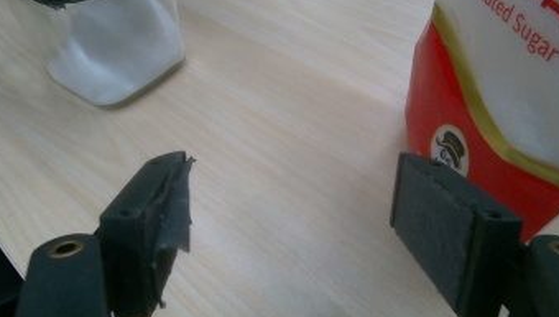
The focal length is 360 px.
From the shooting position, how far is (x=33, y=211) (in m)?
0.161

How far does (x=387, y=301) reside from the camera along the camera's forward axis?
144 mm

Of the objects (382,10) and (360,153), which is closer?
(360,153)

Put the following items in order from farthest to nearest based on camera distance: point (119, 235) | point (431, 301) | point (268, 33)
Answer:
point (268, 33)
point (431, 301)
point (119, 235)

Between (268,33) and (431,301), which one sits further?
(268,33)

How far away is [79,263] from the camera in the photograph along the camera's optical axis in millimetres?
59

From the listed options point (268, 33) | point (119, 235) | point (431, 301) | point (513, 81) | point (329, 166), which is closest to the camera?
point (119, 235)

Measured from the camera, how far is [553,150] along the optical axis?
0.334 feet

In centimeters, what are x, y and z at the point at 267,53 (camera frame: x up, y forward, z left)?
(7.2, 24.3, 0.9)

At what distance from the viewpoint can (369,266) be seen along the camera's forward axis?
0.499 ft

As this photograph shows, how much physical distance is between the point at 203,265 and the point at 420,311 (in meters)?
0.088

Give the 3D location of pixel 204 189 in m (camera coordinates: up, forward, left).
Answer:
(-0.015, 0.172, 0.036)

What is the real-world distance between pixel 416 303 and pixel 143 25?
0.190m

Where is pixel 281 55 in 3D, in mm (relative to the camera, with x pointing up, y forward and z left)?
(71, 243, -1)

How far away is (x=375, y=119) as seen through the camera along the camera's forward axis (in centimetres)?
20.7

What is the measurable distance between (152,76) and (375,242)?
161 mm

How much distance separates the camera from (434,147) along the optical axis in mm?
149

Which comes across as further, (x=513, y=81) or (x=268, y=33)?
(x=268, y=33)

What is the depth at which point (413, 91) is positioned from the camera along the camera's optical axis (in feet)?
0.549

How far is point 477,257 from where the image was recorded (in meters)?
0.071

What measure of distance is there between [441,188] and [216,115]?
146 mm

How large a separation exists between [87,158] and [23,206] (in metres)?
0.036

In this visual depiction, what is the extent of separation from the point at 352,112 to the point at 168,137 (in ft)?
0.346
